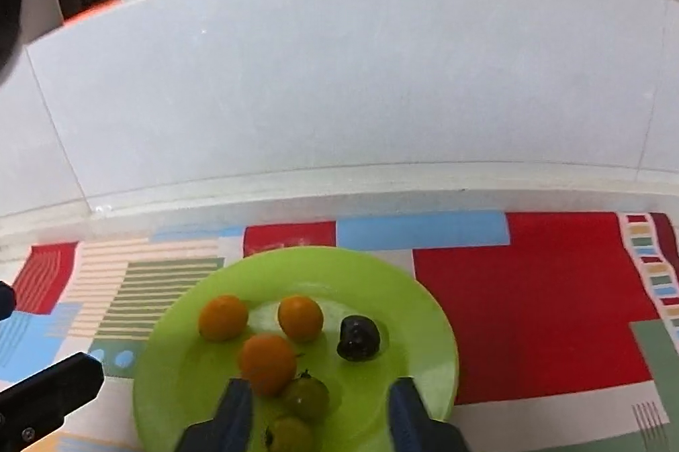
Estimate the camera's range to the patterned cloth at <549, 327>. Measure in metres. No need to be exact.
0.27 m, roughly.
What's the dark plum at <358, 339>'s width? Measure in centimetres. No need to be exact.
That'd be about 3 cm.
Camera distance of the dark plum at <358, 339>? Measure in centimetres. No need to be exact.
Looks like 26 cm.
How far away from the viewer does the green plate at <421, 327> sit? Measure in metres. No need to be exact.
About 0.27 m.
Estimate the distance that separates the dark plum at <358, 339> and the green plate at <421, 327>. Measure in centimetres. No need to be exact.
Around 5 cm.
